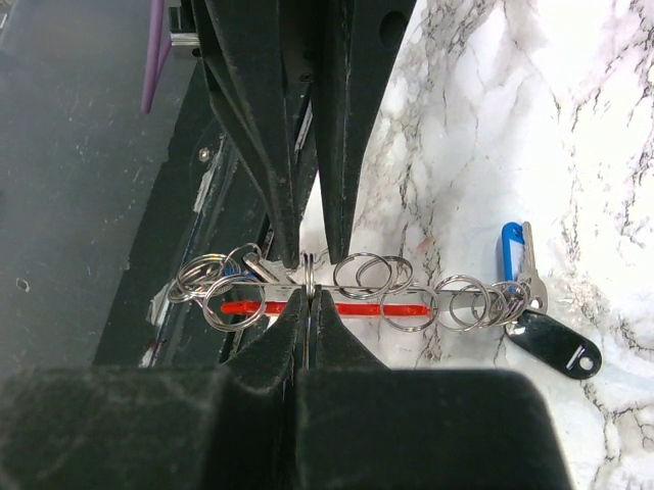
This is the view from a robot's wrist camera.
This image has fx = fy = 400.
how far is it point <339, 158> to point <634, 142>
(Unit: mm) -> It's about 188 mm.
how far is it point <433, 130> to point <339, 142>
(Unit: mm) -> It's about 159 mm.
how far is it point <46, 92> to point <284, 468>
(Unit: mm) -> It's about 557 mm.
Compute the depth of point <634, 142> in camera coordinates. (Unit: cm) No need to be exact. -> I'd say 22 cm.
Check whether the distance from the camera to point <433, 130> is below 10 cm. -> no
